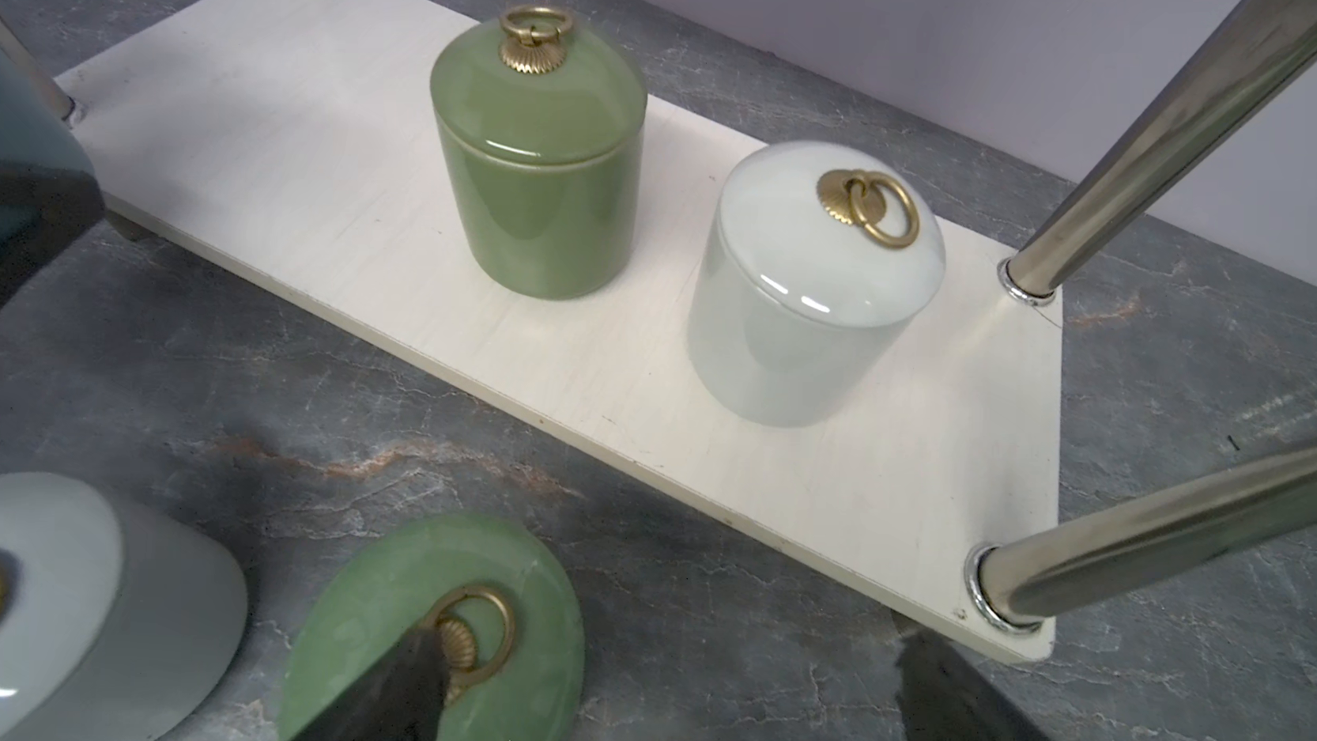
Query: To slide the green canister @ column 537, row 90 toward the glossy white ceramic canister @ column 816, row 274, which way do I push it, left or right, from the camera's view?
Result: right
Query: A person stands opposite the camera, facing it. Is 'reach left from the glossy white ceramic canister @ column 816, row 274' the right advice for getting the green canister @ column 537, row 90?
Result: no
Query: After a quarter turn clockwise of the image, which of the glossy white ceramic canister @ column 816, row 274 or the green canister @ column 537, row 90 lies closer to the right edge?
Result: the green canister
